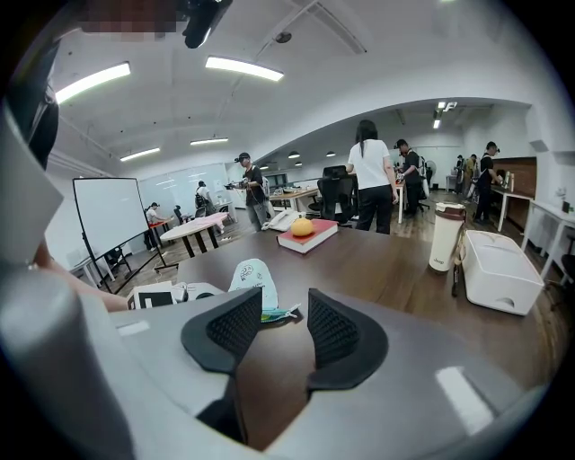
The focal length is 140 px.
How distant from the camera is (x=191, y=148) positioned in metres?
3.72

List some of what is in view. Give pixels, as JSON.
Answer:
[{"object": "white tumbler", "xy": [446, 235]}]

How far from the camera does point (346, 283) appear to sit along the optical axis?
33.2 cm

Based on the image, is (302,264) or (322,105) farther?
(322,105)

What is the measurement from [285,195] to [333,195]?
1.29 m

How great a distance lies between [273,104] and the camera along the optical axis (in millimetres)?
3092

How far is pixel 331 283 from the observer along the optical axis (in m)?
0.34

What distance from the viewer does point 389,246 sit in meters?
0.44

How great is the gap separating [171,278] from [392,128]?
7.60 m

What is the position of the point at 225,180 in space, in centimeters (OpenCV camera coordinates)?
(-236.6, -173.9, 484.8)

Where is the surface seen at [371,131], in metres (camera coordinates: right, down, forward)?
(0.903, -0.997, 1.134)

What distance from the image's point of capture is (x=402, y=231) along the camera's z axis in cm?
189.7

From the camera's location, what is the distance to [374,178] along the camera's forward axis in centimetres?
126.5

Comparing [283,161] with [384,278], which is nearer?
[384,278]

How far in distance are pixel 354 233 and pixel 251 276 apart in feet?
1.68

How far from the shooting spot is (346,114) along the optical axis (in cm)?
209.5

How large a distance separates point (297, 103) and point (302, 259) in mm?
3786
